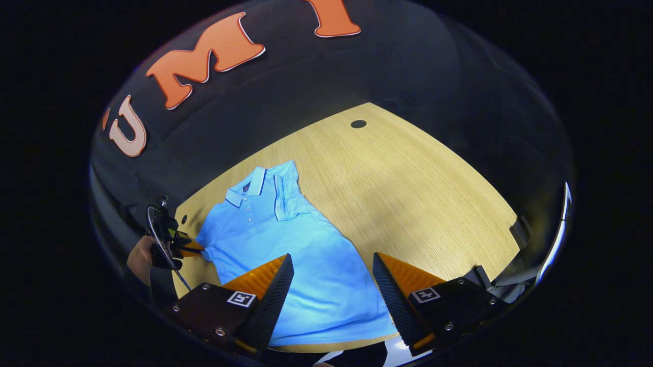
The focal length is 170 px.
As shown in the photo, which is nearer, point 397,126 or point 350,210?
point 350,210

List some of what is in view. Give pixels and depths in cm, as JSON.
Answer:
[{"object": "wooden tabletop", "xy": [408, 193], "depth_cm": 29.6}, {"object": "light-blue polo shirt", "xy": [285, 244], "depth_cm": 30.6}]

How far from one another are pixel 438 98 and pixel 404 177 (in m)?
0.61

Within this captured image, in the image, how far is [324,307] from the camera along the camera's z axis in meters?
0.20

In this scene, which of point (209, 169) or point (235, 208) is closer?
point (235, 208)

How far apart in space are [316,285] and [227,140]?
1.868ft

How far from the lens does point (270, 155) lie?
550 mm

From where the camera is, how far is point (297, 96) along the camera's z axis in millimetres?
455

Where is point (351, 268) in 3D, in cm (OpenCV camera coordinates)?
(4.0, 15.4, 24.2)

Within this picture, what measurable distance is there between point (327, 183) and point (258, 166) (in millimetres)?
266

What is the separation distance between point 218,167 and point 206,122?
0.805 feet

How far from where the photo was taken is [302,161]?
46.5 cm

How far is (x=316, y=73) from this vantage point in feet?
1.28

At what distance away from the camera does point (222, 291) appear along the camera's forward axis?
61 millimetres

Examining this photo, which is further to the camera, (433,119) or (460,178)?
(433,119)

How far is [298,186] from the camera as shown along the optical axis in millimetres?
393

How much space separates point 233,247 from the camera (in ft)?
1.08

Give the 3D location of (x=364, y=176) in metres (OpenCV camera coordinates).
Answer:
(0.083, -0.028, 0.360)
